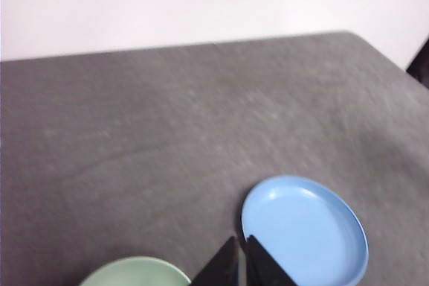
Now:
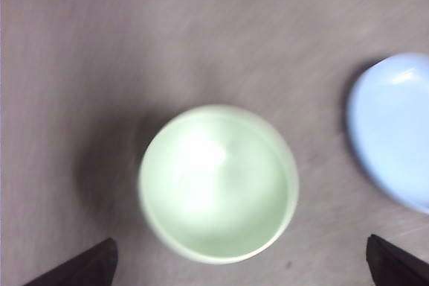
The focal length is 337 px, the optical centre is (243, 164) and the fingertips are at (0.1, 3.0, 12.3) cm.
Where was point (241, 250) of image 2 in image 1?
out of view
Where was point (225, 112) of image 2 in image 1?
[134, 262]
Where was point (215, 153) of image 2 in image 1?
out of view
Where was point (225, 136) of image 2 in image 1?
[137, 282]
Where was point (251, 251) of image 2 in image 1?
out of view
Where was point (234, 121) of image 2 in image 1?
[143, 268]
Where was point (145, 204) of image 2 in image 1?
out of view
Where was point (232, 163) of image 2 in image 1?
out of view
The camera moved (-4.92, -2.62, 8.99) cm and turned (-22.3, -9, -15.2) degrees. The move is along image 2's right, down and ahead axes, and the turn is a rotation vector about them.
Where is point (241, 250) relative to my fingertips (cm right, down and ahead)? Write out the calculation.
Same point in image 1: out of view, so can't triangulate
Depth: about 29.2 cm
Right of the camera = (x - centre x) * depth / focal length = (241 - 243) * 29.2 / 337 = -0.2 cm
Down from the camera = (y - centre y) * depth / focal length = (250 - 164) * 29.2 / 337 = 7.5 cm
From the fingertips = (right, down, depth) - fingertips = (-0.2, 7.5, 29.2) - (0.1, 3.0, 12.3) = (-0.3, 4.5, 16.9) cm
If I closed now, would that point be between the fingertips? no
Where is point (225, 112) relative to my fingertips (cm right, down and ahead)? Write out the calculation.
Same point in image 1: (134, 262)
Lens distortion: small
With the camera's turn undone = (134, 262) rotated by (22.3, 9, 15.2) degrees = (188, 105)
Disparity in x = 188 - 225 = -37 px
Pixels from centre = 188 - 243 = -55 px
Depth = (focal length * move right - pixels from centre * move ahead) / disparity = (337 * (-4.92) - (-55) * 8.99) / (-37) = (-1658.04 - (-494.45)) / (-37) = -1163.59 / (-37) = 31.4 cm
Right of the camera = (x - centre x) * depth / focal length = (225 - 243) * 31.4 / 337 = -1.7 cm
Down from the camera = (y - centre y) * depth / focal length = (112 - 164) * 31.4 / 337 = -4.8 cm
From the fingertips = (right, down, depth) - fingertips = (-1.7, -4.8, 31.4) - (0.1, 3.0, 12.3) = (-1.8, -7.8, 19.1) cm
If I closed now, would that point be between the fingertips? no
